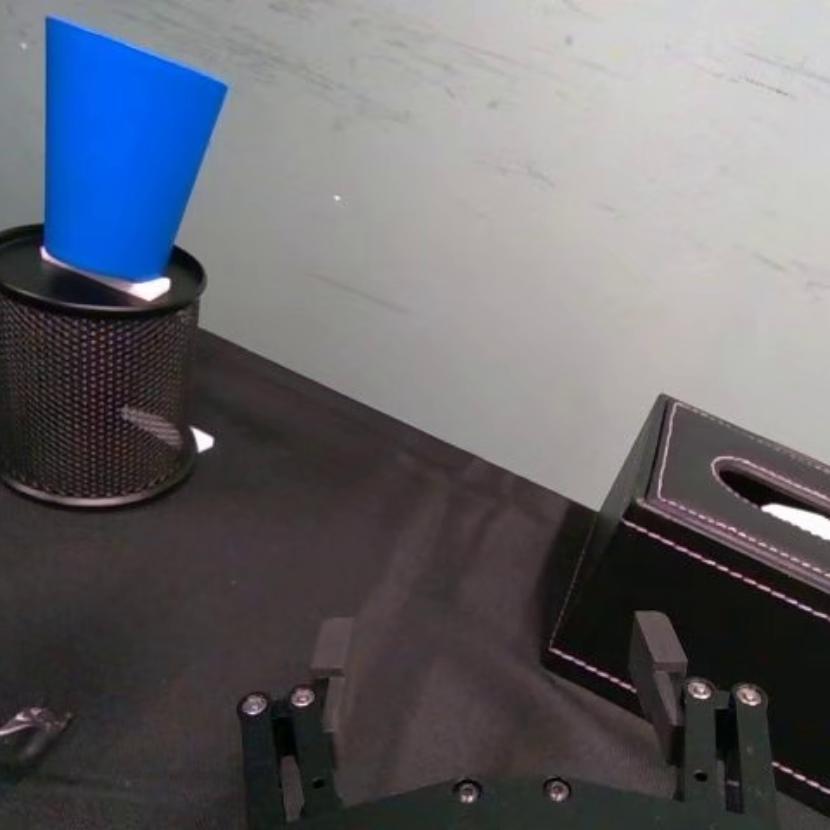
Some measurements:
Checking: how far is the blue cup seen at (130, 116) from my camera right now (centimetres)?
Roughly 23.2 cm
